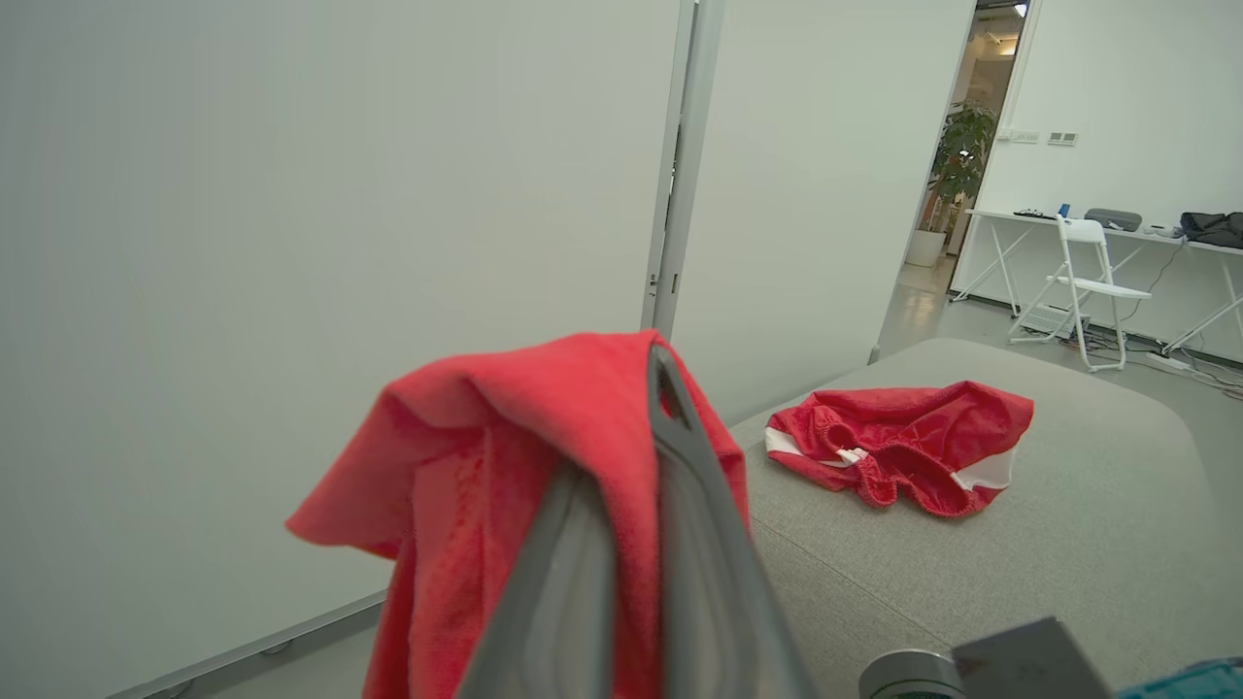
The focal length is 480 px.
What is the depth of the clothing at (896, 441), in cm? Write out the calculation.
Real size ≈ 13.2 cm
Edges: (888, 505), (904, 388)
Size in the image = √((904 − 888)² + (505 − 388)²) = 118 px
Depth = focal length × real size / size in the image = 480 × 13.2 / 118 = 53.7 cm
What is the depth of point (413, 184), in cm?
50.5
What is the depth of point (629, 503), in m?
0.07
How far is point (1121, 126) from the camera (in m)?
3.02
